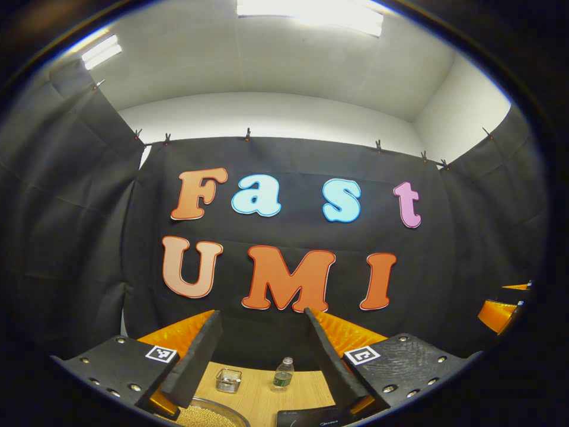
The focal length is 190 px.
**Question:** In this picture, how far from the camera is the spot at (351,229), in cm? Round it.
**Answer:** Roughly 76 cm.

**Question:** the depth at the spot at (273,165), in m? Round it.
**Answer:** Roughly 0.94 m.

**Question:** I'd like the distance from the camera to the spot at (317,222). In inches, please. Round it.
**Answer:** Roughly 31 in.

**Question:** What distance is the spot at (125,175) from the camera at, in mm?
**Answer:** Roughly 776 mm.

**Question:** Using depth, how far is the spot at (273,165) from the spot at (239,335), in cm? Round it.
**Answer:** Roughly 92 cm.

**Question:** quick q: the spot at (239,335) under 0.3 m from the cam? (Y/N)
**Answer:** N.

